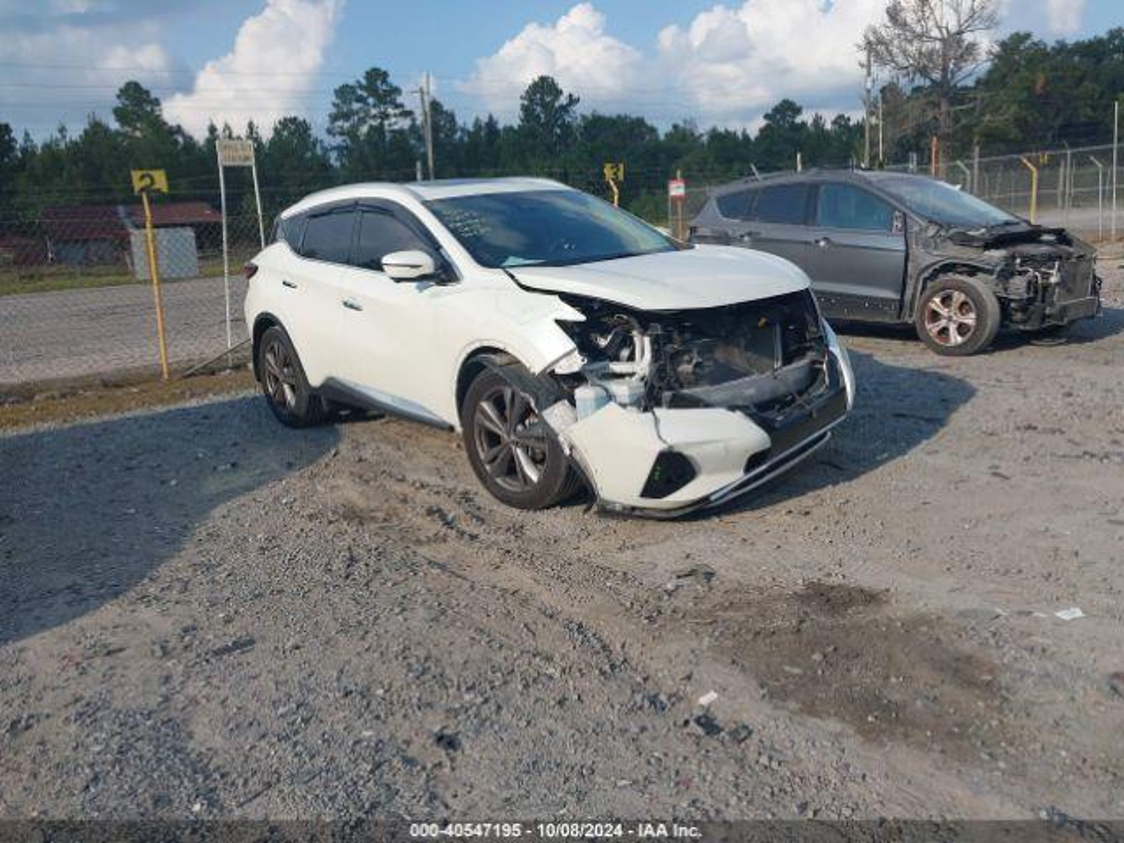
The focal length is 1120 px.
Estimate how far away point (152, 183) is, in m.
10.898
